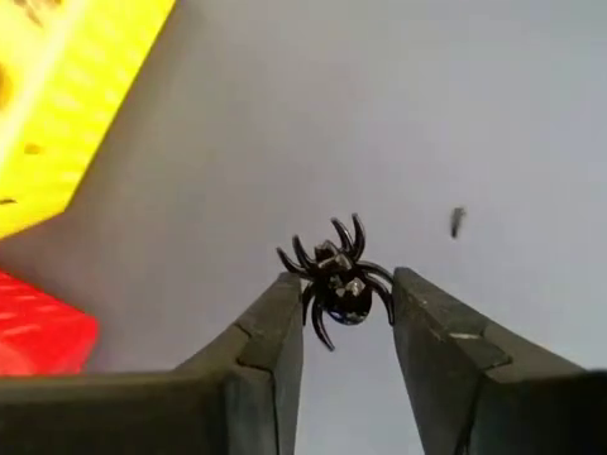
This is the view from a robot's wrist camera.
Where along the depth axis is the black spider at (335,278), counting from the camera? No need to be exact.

Approx. 98 mm.

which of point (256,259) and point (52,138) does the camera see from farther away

Point (256,259).

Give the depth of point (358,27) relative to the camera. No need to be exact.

Approx. 142 mm.

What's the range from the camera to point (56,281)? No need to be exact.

Approx. 143 mm.

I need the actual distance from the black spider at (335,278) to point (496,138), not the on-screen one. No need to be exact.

Approx. 86 mm.

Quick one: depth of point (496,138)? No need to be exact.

Approx. 143 mm.

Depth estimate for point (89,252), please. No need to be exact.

Approx. 143 mm.

